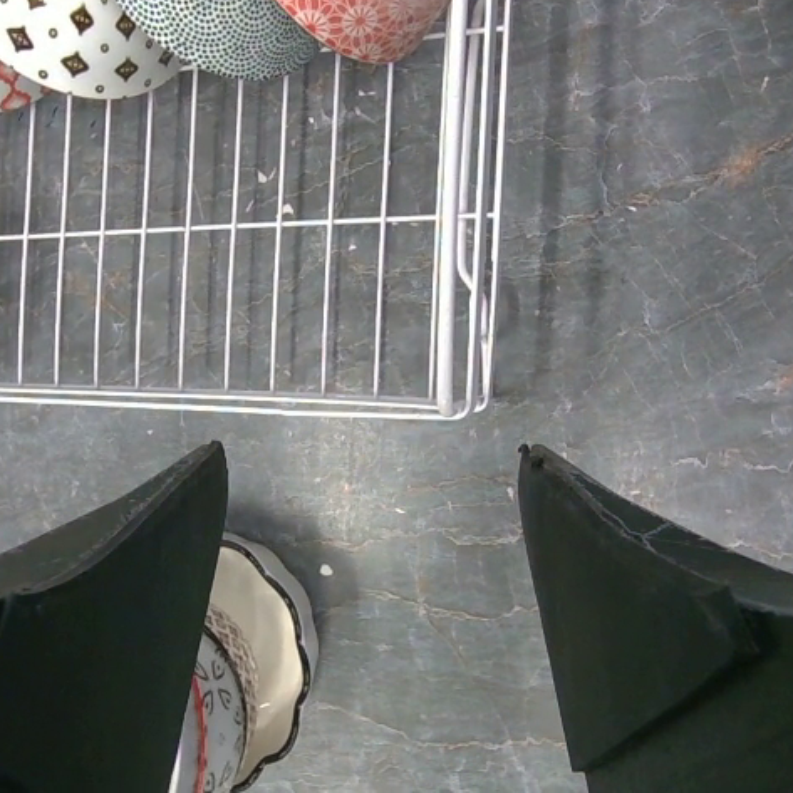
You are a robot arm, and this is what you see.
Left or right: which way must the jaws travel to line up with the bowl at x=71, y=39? left
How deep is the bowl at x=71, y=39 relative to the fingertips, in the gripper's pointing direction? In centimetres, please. 21.8
